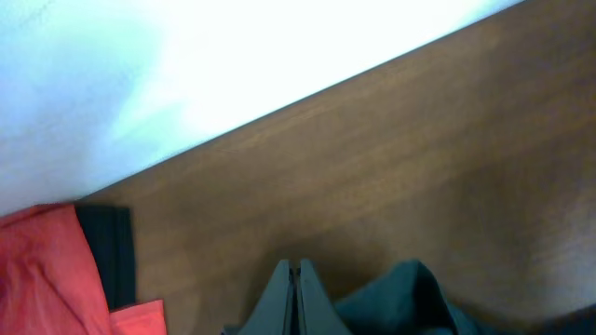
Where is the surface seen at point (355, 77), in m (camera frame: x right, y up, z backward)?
(0.065, 0.104, -0.348)

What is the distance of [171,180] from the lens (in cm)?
36.1

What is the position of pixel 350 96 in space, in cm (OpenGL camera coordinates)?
(5.9, 8.2, -34.3)

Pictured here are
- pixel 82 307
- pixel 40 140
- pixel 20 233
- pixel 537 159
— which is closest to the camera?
pixel 40 140

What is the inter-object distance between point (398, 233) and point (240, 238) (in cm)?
16.4

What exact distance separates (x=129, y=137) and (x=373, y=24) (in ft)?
0.863

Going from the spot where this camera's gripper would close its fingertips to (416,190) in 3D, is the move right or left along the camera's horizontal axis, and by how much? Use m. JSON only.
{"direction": "right", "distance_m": 0.120}

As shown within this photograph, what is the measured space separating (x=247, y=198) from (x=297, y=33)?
178mm

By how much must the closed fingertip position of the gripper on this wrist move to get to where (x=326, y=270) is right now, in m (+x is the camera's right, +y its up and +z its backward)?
(0.028, -0.068, -0.206)

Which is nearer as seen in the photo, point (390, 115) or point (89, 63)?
point (89, 63)

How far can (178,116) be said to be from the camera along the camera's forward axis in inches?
11.92

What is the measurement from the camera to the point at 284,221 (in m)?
0.322

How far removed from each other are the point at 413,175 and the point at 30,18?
31.5 cm

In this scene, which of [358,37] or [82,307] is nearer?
[358,37]

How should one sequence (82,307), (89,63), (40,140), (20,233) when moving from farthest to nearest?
1. (20,233)
2. (82,307)
3. (40,140)
4. (89,63)

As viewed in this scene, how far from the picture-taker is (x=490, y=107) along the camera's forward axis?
310 millimetres

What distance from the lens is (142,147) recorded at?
32.9 cm

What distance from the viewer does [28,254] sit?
1.151 ft

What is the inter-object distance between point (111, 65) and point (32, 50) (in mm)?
43

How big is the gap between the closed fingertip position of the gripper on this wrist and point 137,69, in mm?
211

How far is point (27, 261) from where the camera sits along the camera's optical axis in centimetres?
34.9

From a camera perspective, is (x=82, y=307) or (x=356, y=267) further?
(x=82, y=307)

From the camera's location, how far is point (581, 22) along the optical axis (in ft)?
1.029

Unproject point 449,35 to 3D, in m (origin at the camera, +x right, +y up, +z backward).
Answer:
(0.170, 0.150, -0.338)

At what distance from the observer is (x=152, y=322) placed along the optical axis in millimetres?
318

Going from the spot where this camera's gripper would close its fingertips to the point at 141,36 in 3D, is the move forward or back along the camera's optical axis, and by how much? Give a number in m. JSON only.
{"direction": "forward", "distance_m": 0.109}

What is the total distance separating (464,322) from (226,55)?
0.308 meters
